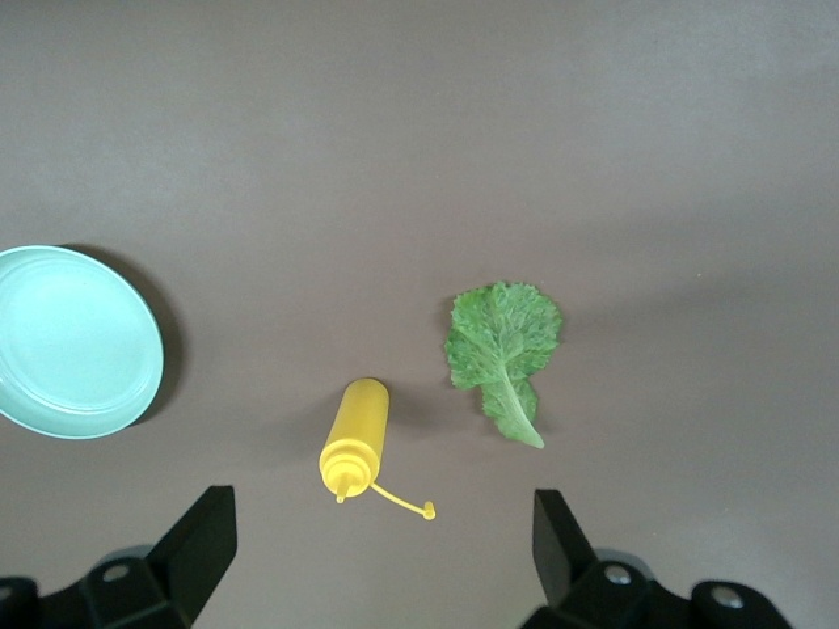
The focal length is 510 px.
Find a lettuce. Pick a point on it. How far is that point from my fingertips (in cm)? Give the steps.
Where the fingertips would meet: at (388, 501), depth ≈ 16.4 cm
Lettuce: at (505, 343), depth ≈ 49.5 cm
Ahead = object depth - fingertip depth = 49.5 - 16.4 = 33.1 cm
Right of the fingertips ≈ 9.2 cm
Down from the fingertips ≈ -3.3 cm
Straight-line distance = √(ahead² + right² + down²) = √(33.1² + 9.2² + (-3.3)²) = 34.5 cm
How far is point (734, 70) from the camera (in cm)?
44.9
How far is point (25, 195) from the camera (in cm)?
47.5
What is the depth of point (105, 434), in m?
0.512
